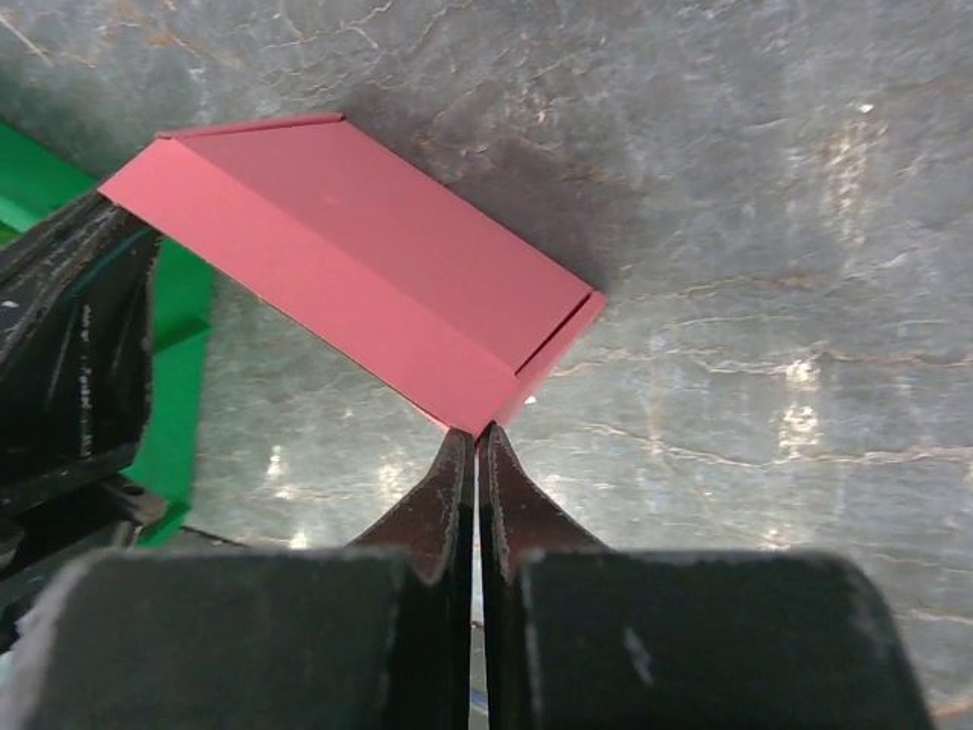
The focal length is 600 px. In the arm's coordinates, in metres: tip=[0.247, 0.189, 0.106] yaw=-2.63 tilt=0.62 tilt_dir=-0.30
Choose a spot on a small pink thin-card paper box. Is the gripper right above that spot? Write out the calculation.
Small pink thin-card paper box: pixel (298, 206)
Spot straight below the gripper: (488, 423)
Gap right in the image: about -0.065 m
Gap up in the image: about 0.050 m
Image right, in the arm's axes = (cos(yaw), sin(yaw)) = (cos(-2.63), sin(-2.63)) = (-0.872, -0.490)
Image up, in the arm's axes = (-sin(yaw), cos(yaw)) = (0.490, -0.872)
Move = gap right * image right + gap up * image up = -0.065 * (-0.872, -0.490) + 0.050 * (0.490, -0.872) = (0.081, -0.012) m
Target = tip + move = (0.247, 0.189) + (0.081, -0.012) = (0.328, 0.177) m
Distance to move = sqrt(0.081^2 + (-0.012)^2) = 0.082 m
Lined up (within 0.02 m)? 0.082 >= 0.02, so no
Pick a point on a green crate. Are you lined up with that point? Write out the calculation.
Green crate: pixel (38, 181)
Spot straight below the gripper: (488, 423)
Gap right in the image: about -0.239 m
Gap up in the image: about 0.044 m
Image right, in the arm's axes = (cos(yaw), sin(yaw)) = (cos(-2.63), sin(-2.63)) = (-0.872, -0.490)
Image up, in the arm's axes = (-sin(yaw), cos(yaw)) = (0.490, -0.872)
Move = gap right * image right + gap up * image up = -0.239 * (-0.872, -0.490) + 0.044 * (0.490, -0.872) = (0.230, 0.079) m
Target = tip + move = (0.247, 0.189) + (0.230, 0.079) = (0.477, 0.268) m
Distance to move = sqrt(0.230^2 + 0.079^2) = 0.243 m
Lined up (within 0.02 m)? 0.243 >= 0.02, so no
